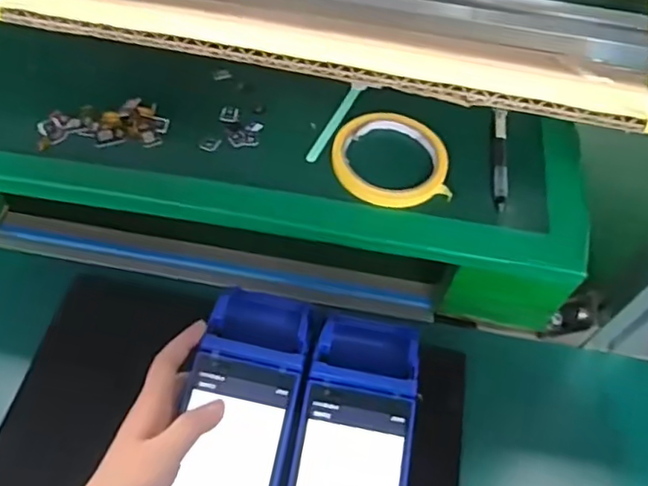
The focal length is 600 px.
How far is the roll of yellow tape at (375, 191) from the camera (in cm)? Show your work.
Opposite edges: (330, 159), (449, 159)
Real size ≈ 10.0 cm
Size in the image = 449 - 330 = 119 px
Distance from the camera = focal length × real size / size in the image = 600 × 10.0 / 119 = 50.4 cm
